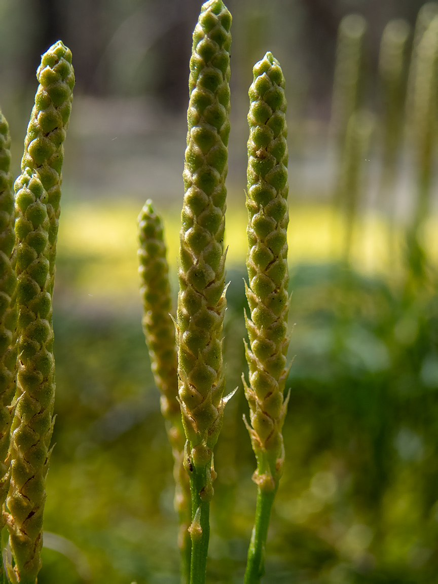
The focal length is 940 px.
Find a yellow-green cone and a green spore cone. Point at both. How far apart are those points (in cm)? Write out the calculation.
Yellow-green cone: at (268, 269), depth: about 7.0 cm
Green spore cone: at (50, 131), depth: about 7.0 cm
Gap across the image: about 1.9 cm
Depth gap = 7.0 - 7.0 = 0.0 cm
Straight-line distance = sqrt(gap across the image^2 + depth gap^2) = sqrt(1.9^2 + 0.0^2) = 1.9 cm
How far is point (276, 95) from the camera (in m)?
0.067
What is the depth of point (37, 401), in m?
0.071
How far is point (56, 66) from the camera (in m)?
0.070
